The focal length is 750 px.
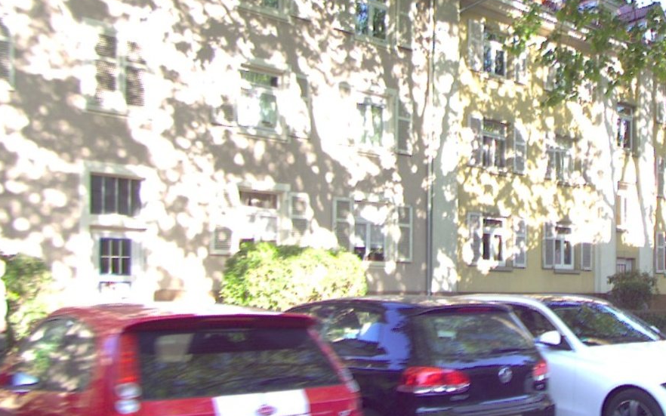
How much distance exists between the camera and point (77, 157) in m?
16.6

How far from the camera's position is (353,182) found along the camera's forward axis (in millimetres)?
20258

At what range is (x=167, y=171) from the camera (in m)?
17.6

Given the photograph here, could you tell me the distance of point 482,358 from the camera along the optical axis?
5.54 m

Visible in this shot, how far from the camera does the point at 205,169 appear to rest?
59.3 feet

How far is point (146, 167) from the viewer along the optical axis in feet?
57.0

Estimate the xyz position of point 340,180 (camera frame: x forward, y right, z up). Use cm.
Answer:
(2006, 23, 70)

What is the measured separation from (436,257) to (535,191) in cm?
513

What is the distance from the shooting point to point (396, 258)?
68.3 feet

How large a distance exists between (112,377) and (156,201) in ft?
45.5

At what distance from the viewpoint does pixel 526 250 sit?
2390cm

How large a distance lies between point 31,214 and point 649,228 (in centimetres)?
2143

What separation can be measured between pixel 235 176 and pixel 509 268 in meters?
9.74

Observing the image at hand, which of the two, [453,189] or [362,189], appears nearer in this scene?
[362,189]

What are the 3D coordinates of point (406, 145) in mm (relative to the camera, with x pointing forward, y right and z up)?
(21271, 2108, 1694)

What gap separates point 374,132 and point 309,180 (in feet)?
9.65

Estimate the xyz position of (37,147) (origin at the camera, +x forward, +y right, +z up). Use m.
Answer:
(16.24, -5.83, 1.10)

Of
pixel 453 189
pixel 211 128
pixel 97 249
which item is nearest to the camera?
pixel 97 249

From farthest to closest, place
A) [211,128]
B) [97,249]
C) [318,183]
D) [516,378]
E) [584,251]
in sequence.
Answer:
[584,251] → [318,183] → [211,128] → [97,249] → [516,378]

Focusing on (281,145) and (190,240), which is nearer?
(190,240)

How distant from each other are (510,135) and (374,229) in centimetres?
625

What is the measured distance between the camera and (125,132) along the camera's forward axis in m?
17.2

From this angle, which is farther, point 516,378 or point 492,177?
point 492,177
